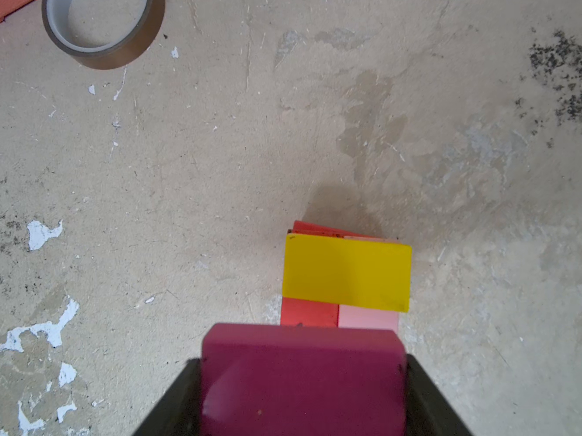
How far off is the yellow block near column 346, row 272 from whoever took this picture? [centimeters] 13.6
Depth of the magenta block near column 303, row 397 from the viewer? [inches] 3.4
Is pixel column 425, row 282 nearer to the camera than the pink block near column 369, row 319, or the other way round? pink block near column 369, row 319
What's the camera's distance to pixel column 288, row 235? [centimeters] 14.0
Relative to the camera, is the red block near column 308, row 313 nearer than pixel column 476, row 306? Yes
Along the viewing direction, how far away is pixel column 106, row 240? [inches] 8.6
